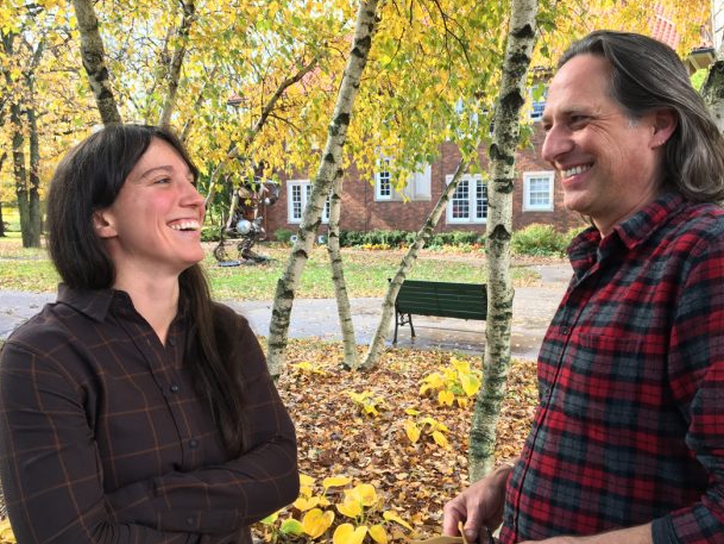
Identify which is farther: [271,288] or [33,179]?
[33,179]

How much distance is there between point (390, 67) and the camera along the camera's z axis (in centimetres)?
519

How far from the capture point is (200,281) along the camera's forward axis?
77.9 inches

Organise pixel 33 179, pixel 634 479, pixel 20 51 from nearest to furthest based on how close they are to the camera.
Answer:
1. pixel 634 479
2. pixel 20 51
3. pixel 33 179

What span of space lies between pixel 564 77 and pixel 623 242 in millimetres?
450

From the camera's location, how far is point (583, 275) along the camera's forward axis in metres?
1.40

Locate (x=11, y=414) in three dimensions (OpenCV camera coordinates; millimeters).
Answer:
(-835, 341, 1369)

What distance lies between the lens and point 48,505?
4.41 feet

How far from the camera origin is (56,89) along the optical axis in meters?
12.4

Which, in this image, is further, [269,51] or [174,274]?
[269,51]

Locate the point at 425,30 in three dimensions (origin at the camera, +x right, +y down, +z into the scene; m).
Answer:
(0.62, -2.35, 5.57)

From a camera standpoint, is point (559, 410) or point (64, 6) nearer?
point (559, 410)

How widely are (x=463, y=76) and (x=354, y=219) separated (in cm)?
2142

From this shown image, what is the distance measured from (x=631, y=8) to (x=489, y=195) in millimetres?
4972

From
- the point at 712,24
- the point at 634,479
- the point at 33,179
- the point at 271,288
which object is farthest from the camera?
the point at 33,179

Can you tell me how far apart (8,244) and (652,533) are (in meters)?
34.2

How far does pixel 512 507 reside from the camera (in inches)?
55.3

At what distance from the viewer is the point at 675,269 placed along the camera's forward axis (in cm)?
107

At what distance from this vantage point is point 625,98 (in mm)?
1271

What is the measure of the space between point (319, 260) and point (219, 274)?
4.98 m

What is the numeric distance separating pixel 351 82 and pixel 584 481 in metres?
3.76

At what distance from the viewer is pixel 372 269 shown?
18.5 metres

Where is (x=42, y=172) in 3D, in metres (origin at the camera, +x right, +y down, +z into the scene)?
(-13.39, -4.17, 24.29)
